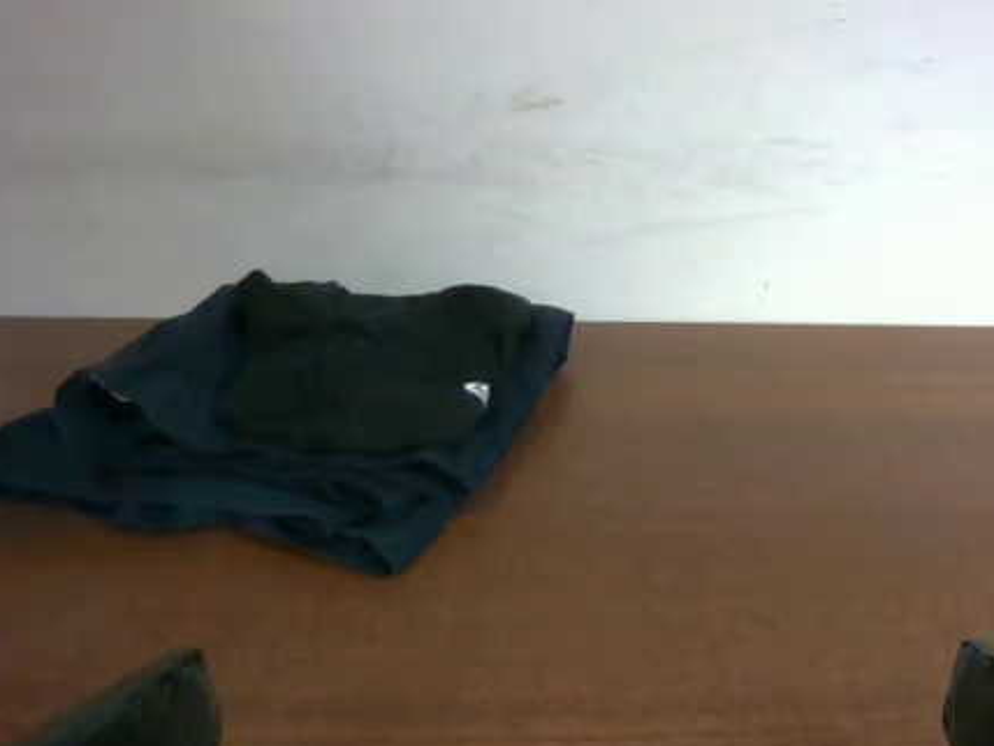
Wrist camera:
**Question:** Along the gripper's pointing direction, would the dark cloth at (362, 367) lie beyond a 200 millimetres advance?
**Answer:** yep

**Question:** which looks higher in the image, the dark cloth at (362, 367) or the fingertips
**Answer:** The dark cloth at (362, 367) is higher in the image.

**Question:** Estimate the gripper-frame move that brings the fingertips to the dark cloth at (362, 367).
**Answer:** Shift 131 millimetres left, 92 millimetres down and 331 millimetres forward.

